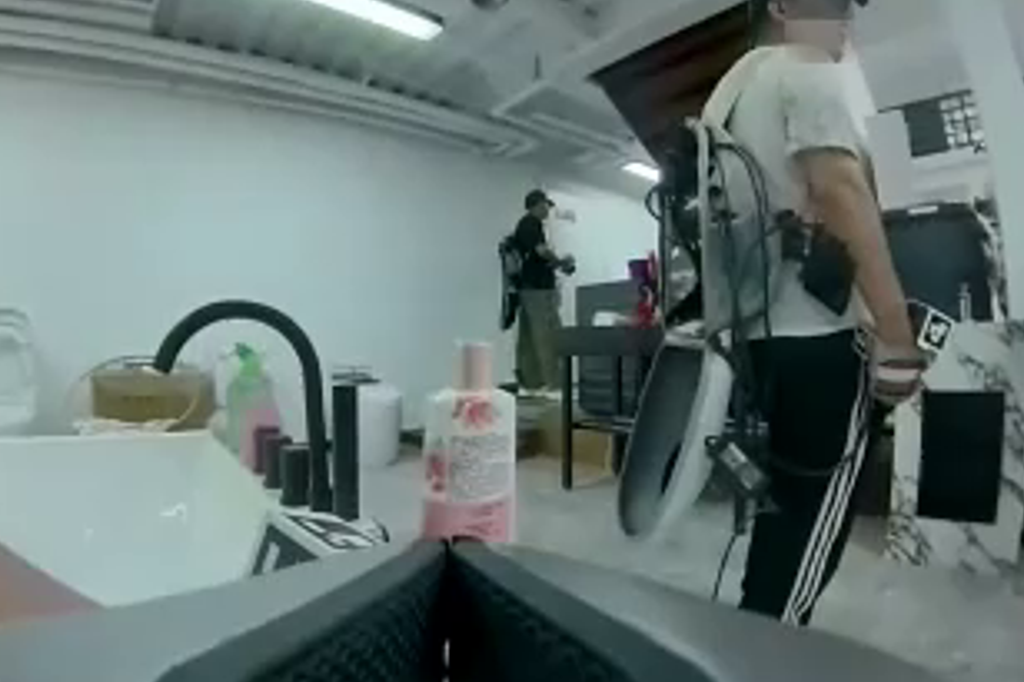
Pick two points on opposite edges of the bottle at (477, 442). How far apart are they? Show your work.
True size ≈ 5.6 cm
Edges: (427, 442), (513, 442)
Size in pixels = 513 - 427 = 86 px
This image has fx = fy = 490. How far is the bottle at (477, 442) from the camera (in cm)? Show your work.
Distance = focal length × true size / size in pixels = 490 × 5.6 / 86 = 31.9 cm
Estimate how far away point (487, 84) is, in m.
3.935
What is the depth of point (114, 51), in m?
2.610
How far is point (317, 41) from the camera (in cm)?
331.0
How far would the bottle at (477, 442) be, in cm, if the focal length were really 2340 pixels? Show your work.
Distance = focal length × true size / size in pixels = 2340 × 5.6 / 86 = 152.4 cm
